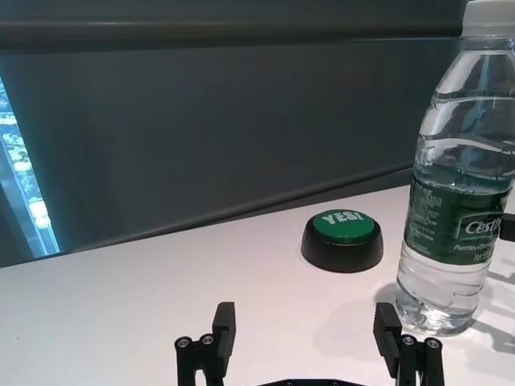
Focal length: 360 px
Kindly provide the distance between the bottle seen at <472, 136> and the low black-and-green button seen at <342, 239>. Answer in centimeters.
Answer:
16.0 centimeters
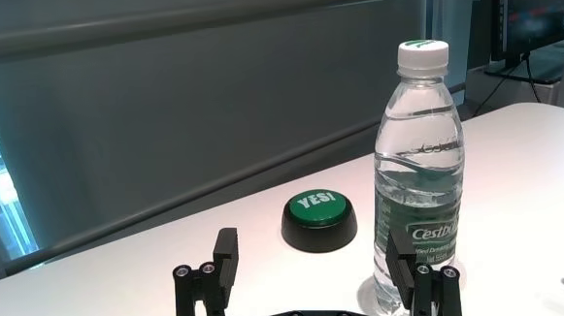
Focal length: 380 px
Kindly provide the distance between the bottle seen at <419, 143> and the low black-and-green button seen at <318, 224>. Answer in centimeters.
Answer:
18.0 centimeters
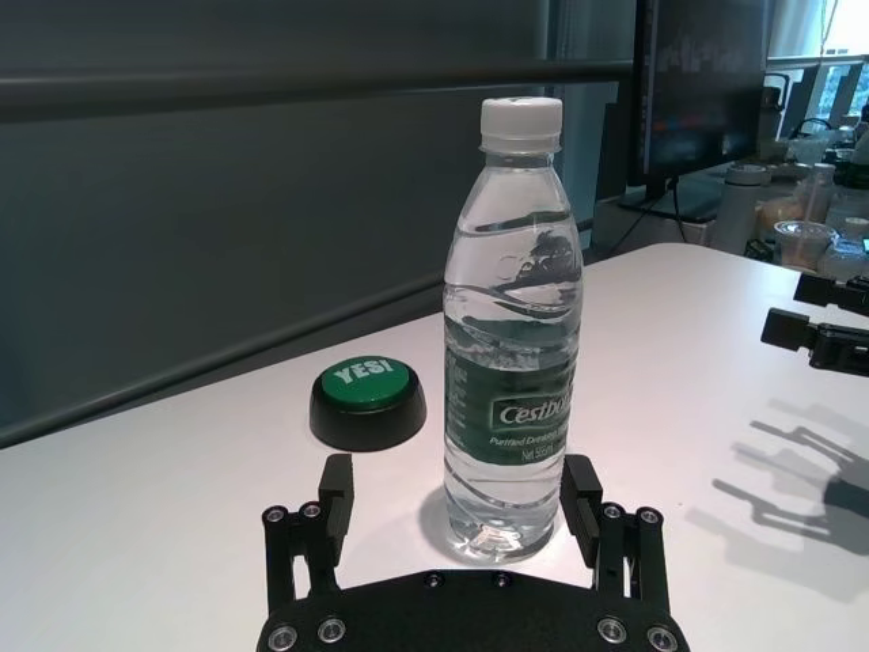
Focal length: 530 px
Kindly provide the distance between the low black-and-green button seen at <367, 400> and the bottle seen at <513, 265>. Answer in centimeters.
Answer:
17.7 centimeters
